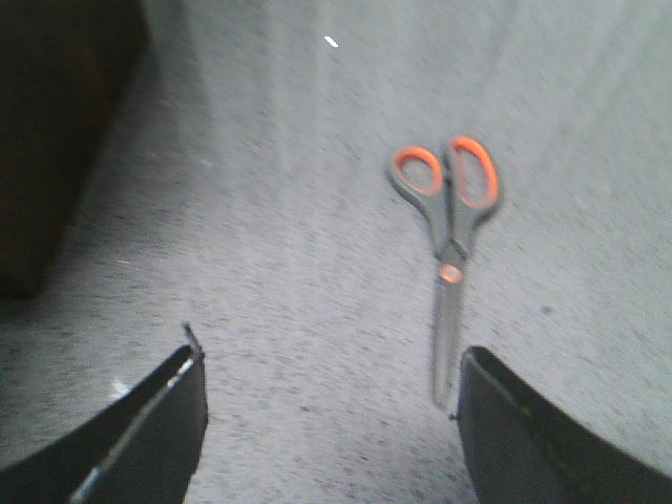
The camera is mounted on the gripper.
The left/right gap between the gripper fingers and the scissors @ x=446, y=253 measures 70 mm to the right.
To be level with the scissors @ x=446, y=253, the gripper must still advance 204 mm.
